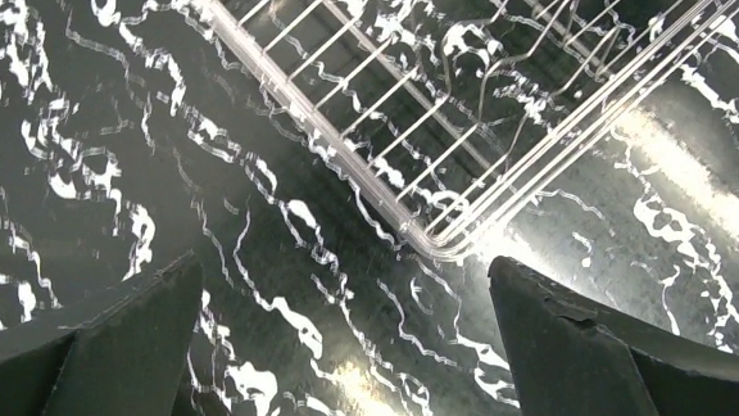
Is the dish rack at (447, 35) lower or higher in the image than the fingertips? higher
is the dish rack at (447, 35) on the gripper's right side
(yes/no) yes
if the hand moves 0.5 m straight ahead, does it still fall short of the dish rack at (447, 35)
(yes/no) no
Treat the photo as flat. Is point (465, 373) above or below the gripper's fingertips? below
